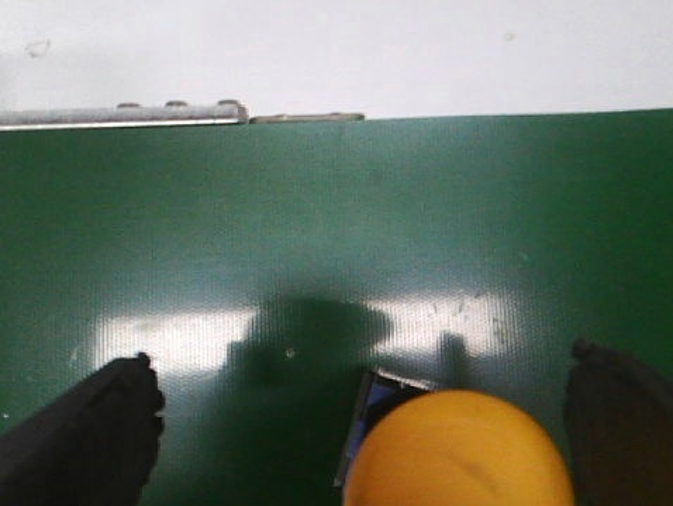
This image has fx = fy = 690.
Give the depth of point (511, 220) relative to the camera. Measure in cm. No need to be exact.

19

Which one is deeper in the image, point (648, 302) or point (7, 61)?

point (7, 61)

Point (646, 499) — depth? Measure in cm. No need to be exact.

9

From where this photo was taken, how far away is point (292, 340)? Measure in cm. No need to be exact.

19

